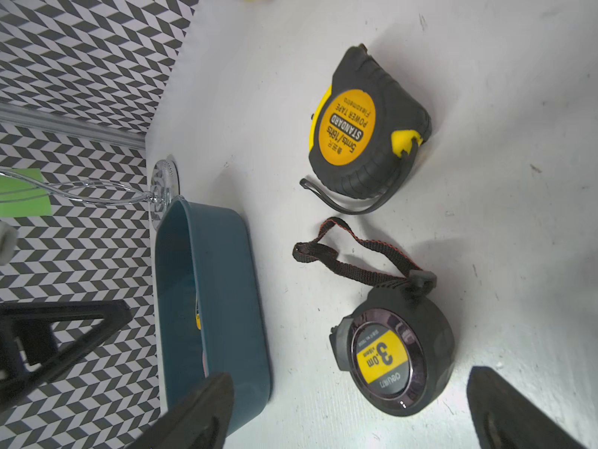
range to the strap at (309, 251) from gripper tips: 9.5 centimeters
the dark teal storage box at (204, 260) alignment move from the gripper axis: left: 12.0 centimeters, down: 3.8 centimeters
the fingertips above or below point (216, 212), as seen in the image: below
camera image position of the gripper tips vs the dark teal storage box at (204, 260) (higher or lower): lower
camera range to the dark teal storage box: 23.4 centimeters
